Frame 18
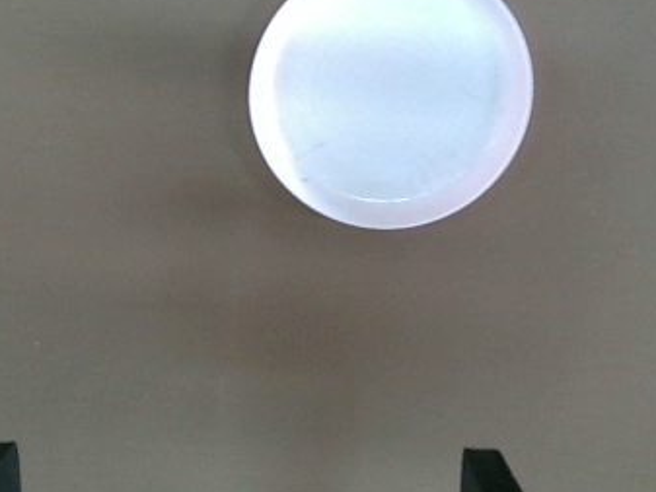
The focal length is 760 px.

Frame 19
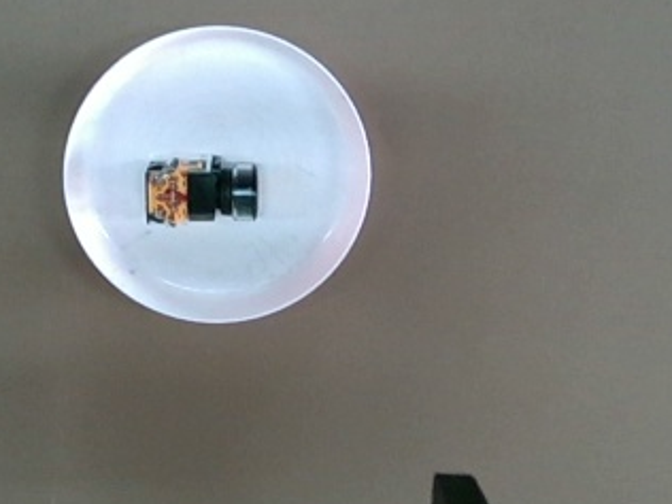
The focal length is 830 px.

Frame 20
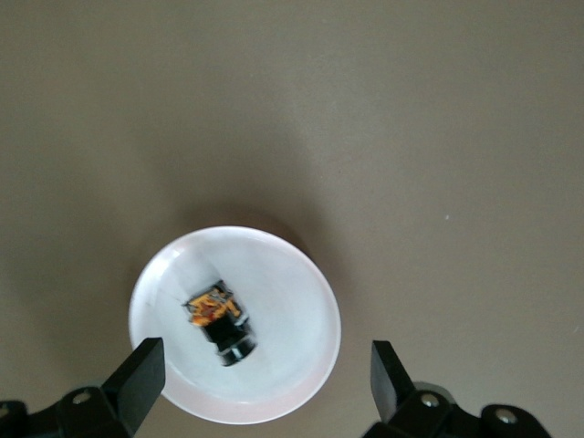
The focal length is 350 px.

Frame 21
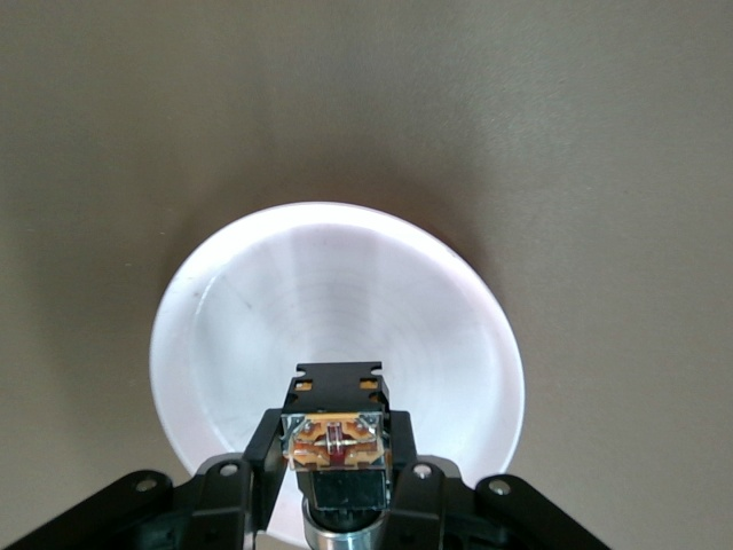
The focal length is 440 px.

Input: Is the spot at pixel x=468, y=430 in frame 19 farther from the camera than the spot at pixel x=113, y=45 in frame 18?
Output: Yes
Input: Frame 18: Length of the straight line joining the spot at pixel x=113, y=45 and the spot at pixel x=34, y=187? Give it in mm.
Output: 120 mm
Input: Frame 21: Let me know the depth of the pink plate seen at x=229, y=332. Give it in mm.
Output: 224 mm
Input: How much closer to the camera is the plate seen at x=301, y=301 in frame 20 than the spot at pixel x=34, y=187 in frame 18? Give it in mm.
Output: 219 mm
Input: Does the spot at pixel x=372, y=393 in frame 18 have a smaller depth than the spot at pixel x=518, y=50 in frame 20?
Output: No
